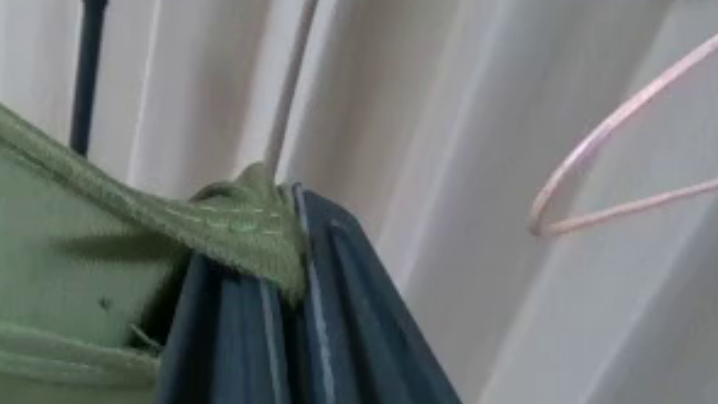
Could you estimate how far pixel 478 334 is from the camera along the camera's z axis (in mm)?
800

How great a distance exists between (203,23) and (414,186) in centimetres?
28.4

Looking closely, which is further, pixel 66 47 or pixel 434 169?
pixel 66 47

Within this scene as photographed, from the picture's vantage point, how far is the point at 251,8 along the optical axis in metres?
0.79

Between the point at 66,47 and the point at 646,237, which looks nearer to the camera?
the point at 646,237

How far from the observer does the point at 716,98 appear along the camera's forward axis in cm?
61.5

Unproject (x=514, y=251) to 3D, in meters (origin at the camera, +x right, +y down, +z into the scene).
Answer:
(0.136, 0.046, 0.745)

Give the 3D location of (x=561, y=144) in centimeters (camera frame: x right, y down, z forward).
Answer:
(16.1, -4.5, 69.0)

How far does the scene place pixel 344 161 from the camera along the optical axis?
32.49 inches

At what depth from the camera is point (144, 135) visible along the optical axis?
0.99m

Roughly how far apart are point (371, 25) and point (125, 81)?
1.263 feet

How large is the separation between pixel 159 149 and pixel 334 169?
262mm

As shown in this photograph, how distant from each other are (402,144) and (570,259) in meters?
0.18

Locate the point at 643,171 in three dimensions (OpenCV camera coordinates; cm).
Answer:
(21.5, -2.2, 65.7)

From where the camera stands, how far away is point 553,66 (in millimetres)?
669

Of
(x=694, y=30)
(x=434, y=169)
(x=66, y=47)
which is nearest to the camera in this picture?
(x=694, y=30)

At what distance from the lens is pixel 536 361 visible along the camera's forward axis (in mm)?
782

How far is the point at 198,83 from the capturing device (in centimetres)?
87.2

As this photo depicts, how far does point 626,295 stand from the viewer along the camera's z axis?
2.349 ft

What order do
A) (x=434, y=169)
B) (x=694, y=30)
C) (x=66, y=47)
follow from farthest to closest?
1. (x=66, y=47)
2. (x=434, y=169)
3. (x=694, y=30)

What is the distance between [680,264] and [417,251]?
0.24m

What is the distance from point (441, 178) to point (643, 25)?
0.23m

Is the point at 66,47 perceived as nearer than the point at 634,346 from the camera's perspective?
No
